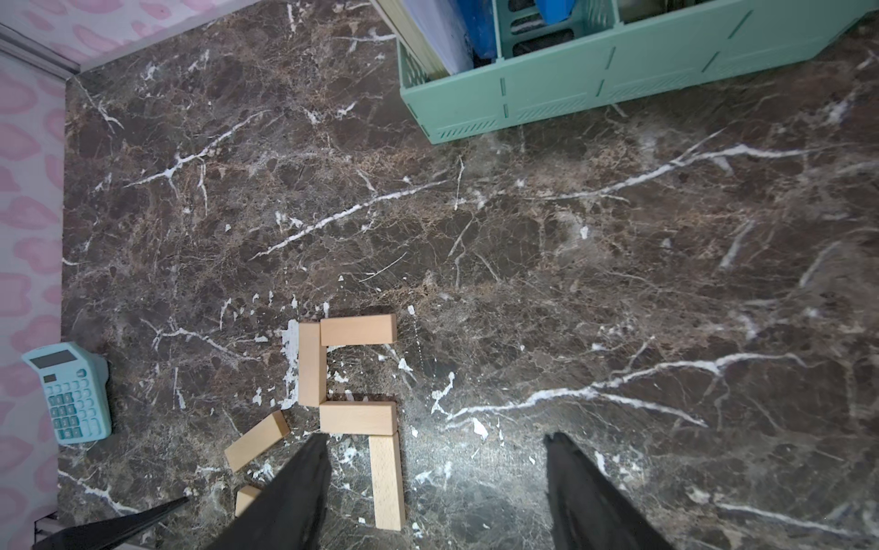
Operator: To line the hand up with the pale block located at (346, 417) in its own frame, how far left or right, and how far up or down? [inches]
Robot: 4.0in to the left, 7.7in down
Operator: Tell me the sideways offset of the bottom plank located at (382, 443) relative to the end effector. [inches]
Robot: 2.3in to the left
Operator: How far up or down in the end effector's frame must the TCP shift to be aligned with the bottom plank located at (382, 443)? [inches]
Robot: 8.3in down
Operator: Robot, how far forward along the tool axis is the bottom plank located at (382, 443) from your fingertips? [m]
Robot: 0.157m
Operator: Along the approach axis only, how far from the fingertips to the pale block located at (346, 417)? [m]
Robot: 0.178m
